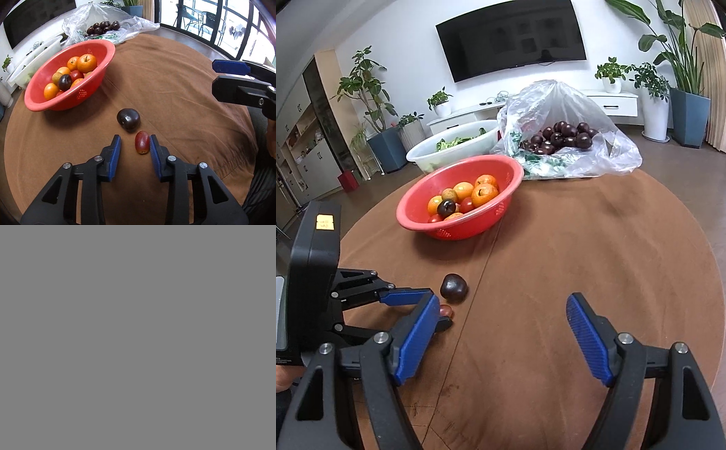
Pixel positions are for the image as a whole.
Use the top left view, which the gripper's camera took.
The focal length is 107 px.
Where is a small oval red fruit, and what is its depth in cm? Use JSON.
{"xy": [142, 144], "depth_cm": 11.6}
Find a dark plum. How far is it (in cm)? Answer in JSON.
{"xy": [128, 119], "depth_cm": 12.3}
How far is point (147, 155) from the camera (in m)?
0.118
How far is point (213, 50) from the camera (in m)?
1.281
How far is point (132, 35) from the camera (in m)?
0.224
